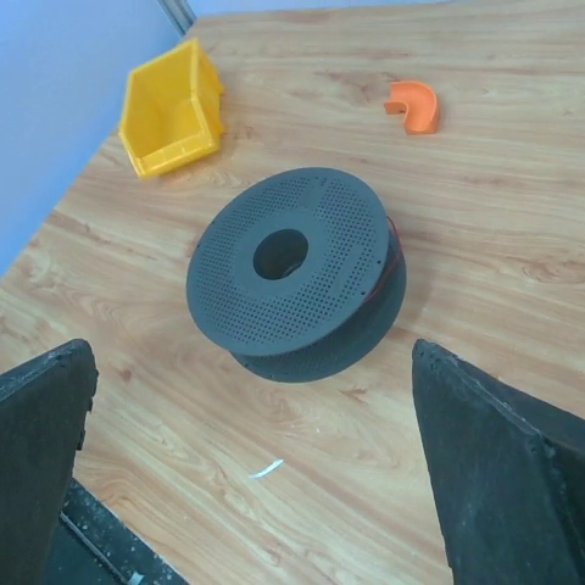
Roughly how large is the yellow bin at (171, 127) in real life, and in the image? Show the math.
True span ≈ 16.0 cm
Opposite edges: (118, 133), (221, 86)
Span in pixels = √((221 − 118)² + (133 − 86)²) = 113 px
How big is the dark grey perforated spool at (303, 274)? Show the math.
True span ≈ 18.9 cm
Opposite edges: (199, 326), (392, 230)
Span in pixels = √((392 − 199)² + (326 − 230)²) = 216 px
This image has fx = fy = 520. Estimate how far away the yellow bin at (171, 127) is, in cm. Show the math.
Depth = focal length × true span ÷ span in pixels = 520 × 16.0 ÷ 113 = 73.6 cm
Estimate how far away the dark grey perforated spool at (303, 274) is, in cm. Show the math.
Depth = focal length × true span ÷ span in pixels = 520 × 18.9 ÷ 216 = 45.5 cm
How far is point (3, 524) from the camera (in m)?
0.098
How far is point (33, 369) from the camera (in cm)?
11.8
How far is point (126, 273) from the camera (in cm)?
66.3
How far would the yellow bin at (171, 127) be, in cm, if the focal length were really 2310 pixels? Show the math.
Depth = focal length × true span ÷ span in pixels = 2310 × 16.0 ÷ 113 = 327.1 cm
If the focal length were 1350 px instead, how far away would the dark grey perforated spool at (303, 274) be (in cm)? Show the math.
Depth = focal length × true span ÷ span in pixels = 1350 × 18.9 ÷ 216 = 118.1 cm
